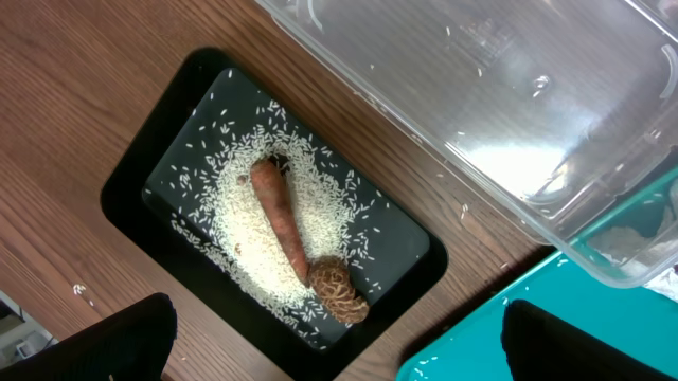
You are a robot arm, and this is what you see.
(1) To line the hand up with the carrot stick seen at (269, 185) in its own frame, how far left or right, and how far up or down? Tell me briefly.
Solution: Go 6.1 cm left and 5.4 cm down.
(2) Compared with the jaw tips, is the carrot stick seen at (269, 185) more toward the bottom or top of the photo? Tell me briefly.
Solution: The carrot stick seen at (269, 185) is nearer the top of the photo than the jaw tips.
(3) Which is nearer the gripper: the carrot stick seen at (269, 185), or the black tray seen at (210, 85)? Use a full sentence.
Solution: For the carrot stick seen at (269, 185) versus the black tray, the item nearer the tool tip is the carrot stick.
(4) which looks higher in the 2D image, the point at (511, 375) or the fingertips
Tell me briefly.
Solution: The fingertips are higher in the 2D image.
